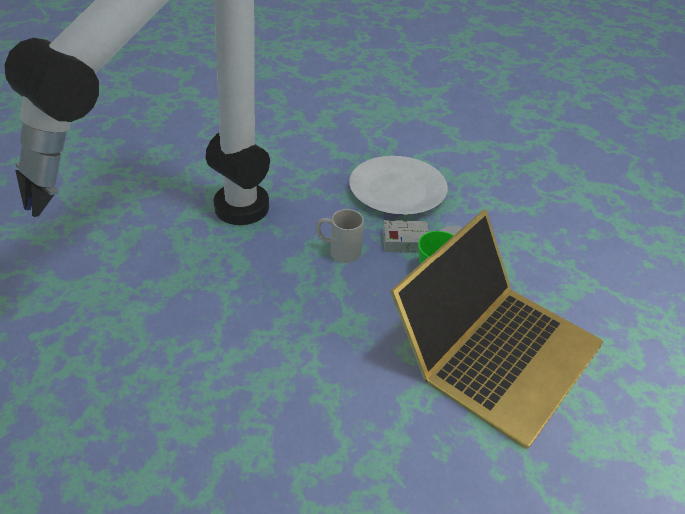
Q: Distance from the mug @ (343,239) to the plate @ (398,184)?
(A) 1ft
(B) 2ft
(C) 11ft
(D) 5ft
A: (A)
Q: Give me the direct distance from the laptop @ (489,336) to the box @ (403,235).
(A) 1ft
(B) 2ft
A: (A)
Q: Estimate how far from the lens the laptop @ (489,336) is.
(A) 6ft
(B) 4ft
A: (B)
